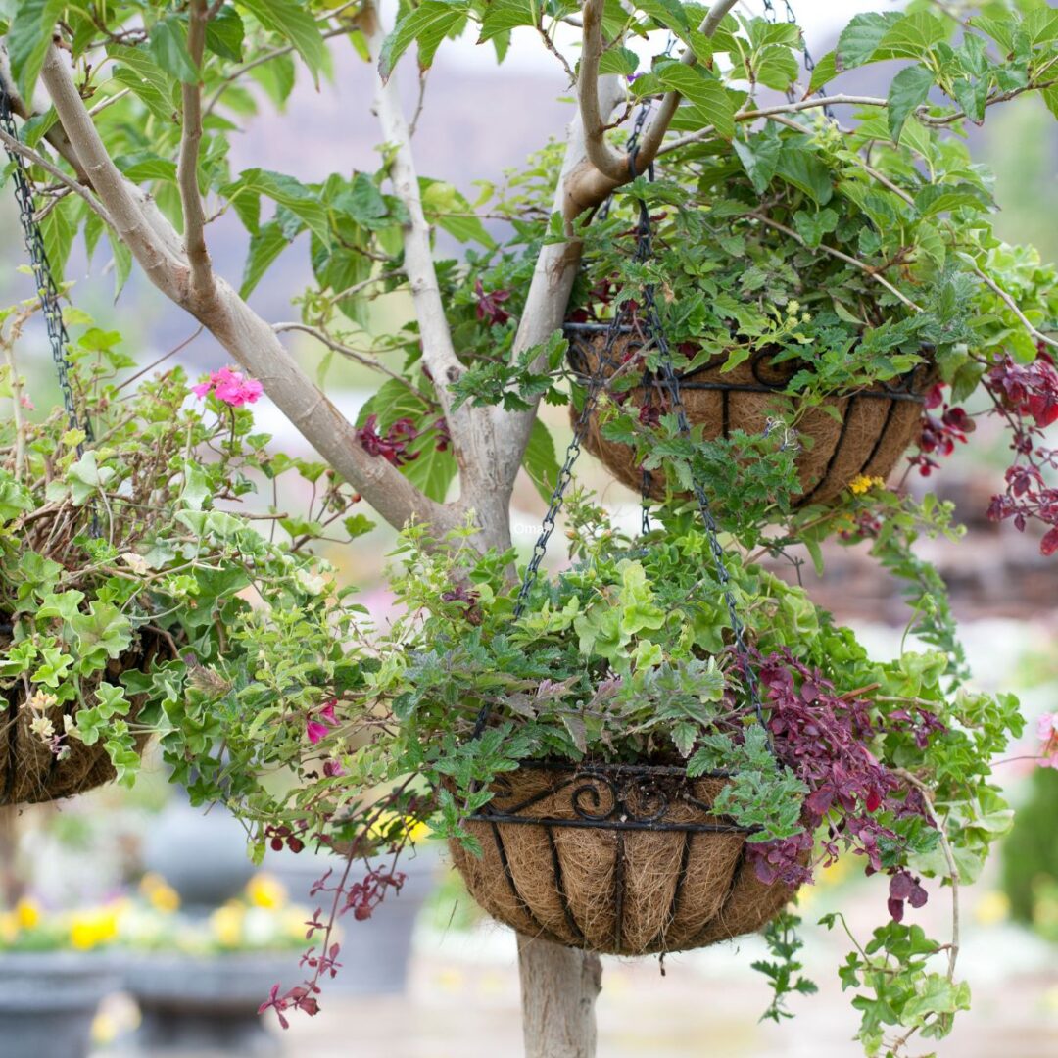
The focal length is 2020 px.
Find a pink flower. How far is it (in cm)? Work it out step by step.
Position in the image: (229, 387)
Opposite edges: (192, 386), (264, 391)
Apparent size = √((264 − 192)² + (391 − 386)²) = 72 px
Actual size ≈ 6.3 cm
Depth = focal length × actual size ÷ apparent size = 2020 × 6.3 ÷ 72 = 176.8 cm
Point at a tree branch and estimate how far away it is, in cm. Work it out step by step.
Position in the image: (236, 321)
Opposite edges: (41, 76), (439, 529)
Apparent size = √((439 − 41)² + (529 − 76)²) = 603 px
Actual size ≈ 53.5 cm
Depth = focal length × actual size ÷ apparent size = 2020 × 53.5 ÷ 603 = 179.2 cm
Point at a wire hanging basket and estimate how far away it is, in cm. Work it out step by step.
Position in the image: (755, 406)
Opposite edges: (581, 380), (917, 434)
Apparent size = √((917 − 581)² + (434 − 380)²) = 340 px
Actual size ≈ 30.5 cm
Depth = focal length × actual size ÷ apparent size = 2020 × 30.5 ÷ 340 = 181.2 cm
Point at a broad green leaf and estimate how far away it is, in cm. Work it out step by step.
Position in the image: (279, 196)
Opposite edges: (227, 184), (326, 215)
Apparent size = √((326 − 227)² + (215 − 184)²) = 104 px
Actual size ≈ 9.2 cm
Depth = focal length × actual size ÷ apparent size = 2020 × 9.2 ÷ 104 = 178.7 cm
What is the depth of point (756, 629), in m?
1.76
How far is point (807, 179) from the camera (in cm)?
175.7
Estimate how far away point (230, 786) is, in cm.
172.2
